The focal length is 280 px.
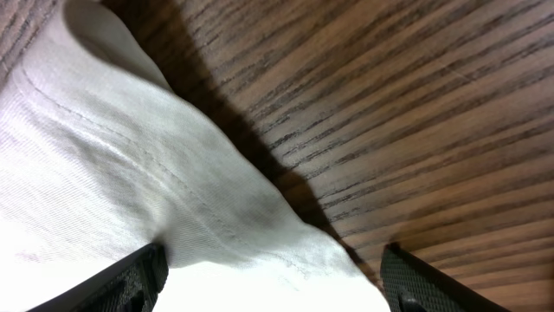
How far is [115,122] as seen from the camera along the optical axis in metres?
0.067

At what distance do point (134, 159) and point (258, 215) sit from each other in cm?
3.7

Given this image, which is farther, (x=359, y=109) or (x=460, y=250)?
(x=460, y=250)

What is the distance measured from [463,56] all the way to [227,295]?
113mm

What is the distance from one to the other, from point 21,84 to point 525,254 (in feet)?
0.465

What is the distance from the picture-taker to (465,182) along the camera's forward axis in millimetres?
70

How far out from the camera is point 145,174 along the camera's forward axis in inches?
2.97

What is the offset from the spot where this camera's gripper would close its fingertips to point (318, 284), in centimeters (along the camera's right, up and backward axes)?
(1.7, -1.3, -0.9)

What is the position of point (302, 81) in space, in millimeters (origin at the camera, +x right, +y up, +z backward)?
(6, 16, -61)

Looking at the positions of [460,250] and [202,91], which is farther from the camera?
[460,250]

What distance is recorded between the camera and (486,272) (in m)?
0.092

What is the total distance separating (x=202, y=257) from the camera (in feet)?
0.307

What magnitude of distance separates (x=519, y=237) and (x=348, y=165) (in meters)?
0.055

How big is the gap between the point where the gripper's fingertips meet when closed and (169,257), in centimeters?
3.6

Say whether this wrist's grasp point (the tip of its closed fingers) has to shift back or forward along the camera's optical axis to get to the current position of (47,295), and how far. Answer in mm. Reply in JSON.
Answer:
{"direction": "forward", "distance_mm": 35}

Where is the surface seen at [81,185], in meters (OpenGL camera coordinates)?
(-0.054, -0.009, -0.079)

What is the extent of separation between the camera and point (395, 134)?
65 mm

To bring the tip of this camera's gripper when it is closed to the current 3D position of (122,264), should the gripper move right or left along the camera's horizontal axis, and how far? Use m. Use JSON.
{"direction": "left", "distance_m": 0.040}

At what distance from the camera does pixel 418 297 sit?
0.073m

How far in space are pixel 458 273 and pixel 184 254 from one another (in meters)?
0.093

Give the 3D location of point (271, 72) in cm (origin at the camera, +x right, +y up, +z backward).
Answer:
(-0.1, 1.8, -6.1)

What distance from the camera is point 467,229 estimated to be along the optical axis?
8.1cm

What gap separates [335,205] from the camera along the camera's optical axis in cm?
8.4

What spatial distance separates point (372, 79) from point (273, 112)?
2.3 cm
